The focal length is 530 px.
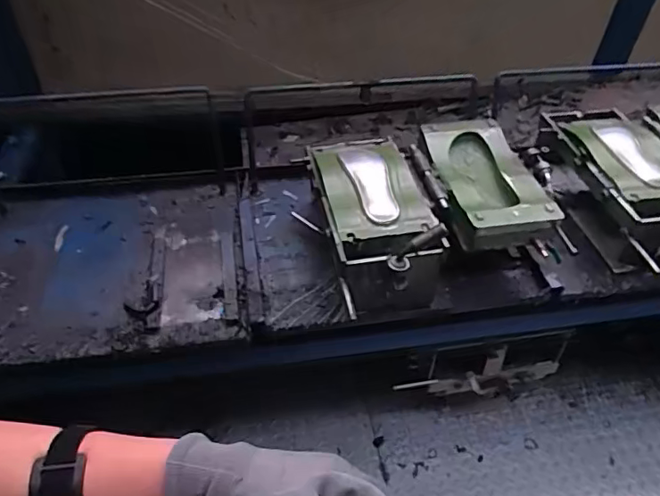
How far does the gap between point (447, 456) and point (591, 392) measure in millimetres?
536

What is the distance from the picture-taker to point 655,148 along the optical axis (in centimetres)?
117.6

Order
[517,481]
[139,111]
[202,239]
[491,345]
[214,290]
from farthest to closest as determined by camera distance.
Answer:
[139,111] > [517,481] > [491,345] > [202,239] > [214,290]

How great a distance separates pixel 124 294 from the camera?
103.6cm

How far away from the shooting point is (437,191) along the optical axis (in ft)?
3.370

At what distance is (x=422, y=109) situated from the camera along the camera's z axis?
5.917ft

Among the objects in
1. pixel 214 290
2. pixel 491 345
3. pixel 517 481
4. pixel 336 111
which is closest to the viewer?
pixel 214 290

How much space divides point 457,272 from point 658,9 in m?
1.481

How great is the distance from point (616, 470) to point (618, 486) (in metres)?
0.046

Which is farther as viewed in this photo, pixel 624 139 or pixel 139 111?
pixel 139 111

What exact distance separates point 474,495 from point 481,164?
90.1 centimetres

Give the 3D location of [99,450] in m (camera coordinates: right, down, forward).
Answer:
(-0.173, 0.151, 0.394)

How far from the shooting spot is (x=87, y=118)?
62.80 inches

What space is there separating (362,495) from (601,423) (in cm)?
147.9

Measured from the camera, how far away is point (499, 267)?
111.5cm

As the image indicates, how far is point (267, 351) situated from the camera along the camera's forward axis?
1.043m

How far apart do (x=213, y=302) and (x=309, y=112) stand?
951 millimetres

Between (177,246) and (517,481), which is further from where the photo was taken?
(517,481)

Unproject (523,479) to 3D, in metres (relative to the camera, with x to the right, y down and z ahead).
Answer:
(0.538, 0.642, 1.458)

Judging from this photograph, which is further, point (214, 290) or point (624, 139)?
point (624, 139)

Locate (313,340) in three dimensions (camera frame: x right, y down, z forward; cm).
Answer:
(-3.2, 18.2, 103.3)

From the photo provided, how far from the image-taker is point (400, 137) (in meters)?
1.688

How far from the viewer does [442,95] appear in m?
1.769
